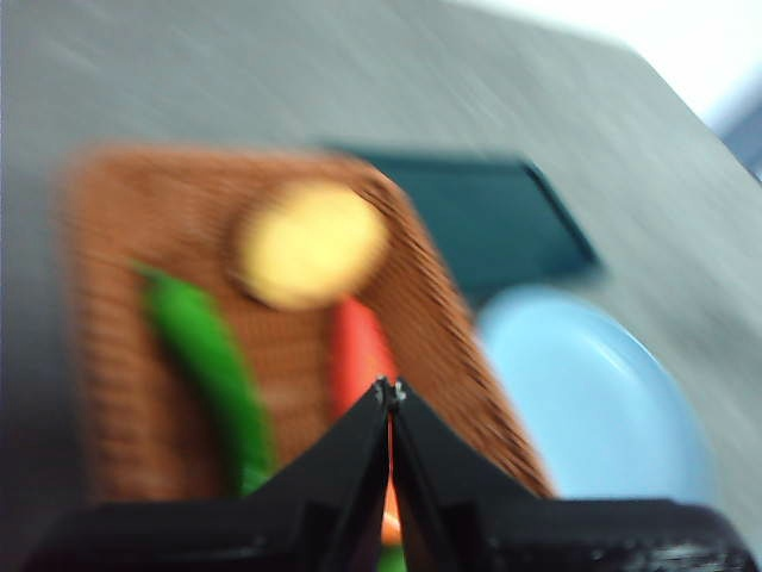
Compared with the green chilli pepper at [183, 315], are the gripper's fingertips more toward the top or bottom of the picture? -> bottom
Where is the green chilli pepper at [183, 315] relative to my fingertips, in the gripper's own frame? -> left by 10.1 cm, down by 3.4 cm and forward by 12.9 cm
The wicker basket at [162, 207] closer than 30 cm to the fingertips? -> yes
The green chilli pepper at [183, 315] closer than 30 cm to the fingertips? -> yes
